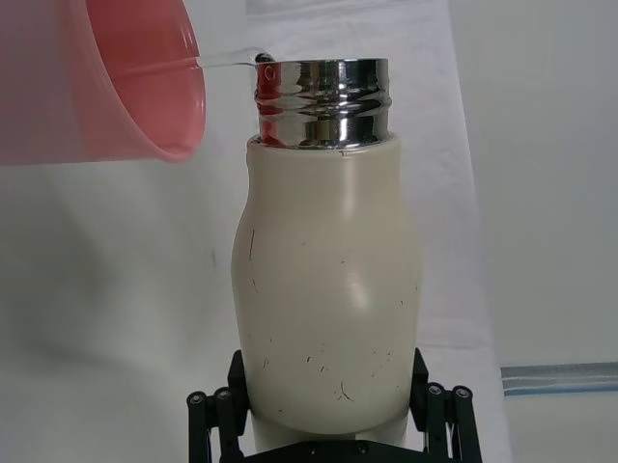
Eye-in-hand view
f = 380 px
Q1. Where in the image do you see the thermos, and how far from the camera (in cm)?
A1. [329, 300], 12.2 cm

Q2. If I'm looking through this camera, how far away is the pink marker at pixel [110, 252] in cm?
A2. Not in this picture.

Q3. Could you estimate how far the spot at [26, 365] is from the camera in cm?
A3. Approximately 15.3 cm.

